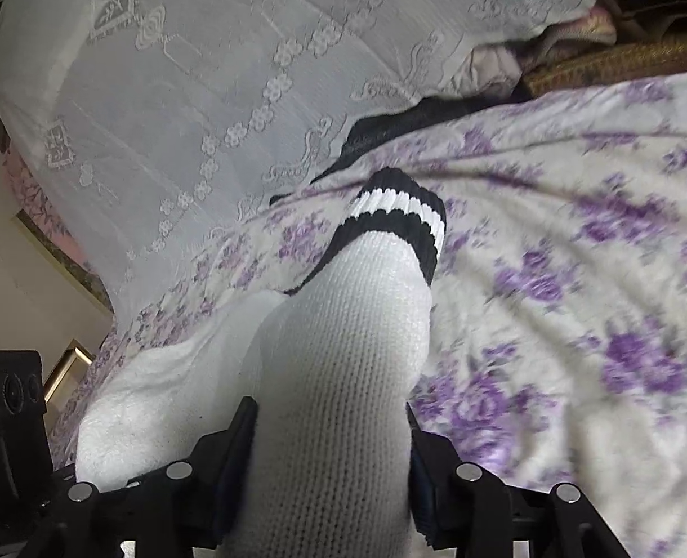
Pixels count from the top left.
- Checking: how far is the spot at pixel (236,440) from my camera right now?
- 8.5 centimeters
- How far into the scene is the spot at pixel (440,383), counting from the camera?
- 15.3 centimeters
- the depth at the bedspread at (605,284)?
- 13.0 centimeters
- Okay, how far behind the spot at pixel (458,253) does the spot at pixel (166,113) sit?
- 32.6 centimeters
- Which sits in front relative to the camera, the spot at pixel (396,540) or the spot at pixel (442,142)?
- the spot at pixel (396,540)
